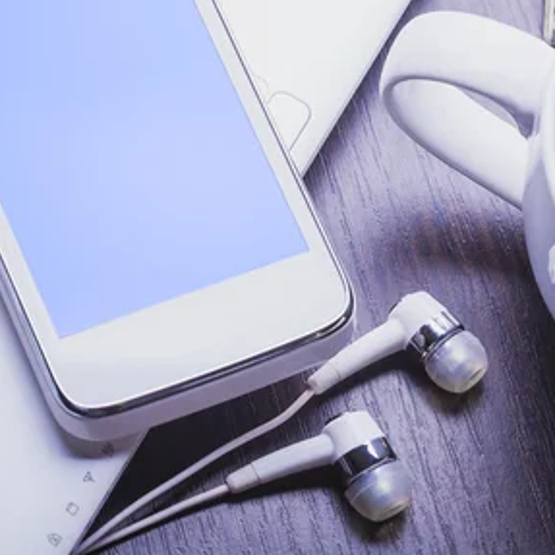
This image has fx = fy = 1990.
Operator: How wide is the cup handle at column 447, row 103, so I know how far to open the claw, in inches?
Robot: 1.3
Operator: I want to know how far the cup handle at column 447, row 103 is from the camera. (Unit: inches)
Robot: 16.7
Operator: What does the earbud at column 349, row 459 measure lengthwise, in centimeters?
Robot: 3.9
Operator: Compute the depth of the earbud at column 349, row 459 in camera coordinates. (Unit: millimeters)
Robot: 426
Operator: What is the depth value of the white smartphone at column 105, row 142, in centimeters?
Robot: 43.4
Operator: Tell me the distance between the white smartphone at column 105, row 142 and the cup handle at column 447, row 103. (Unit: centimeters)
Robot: 7.5
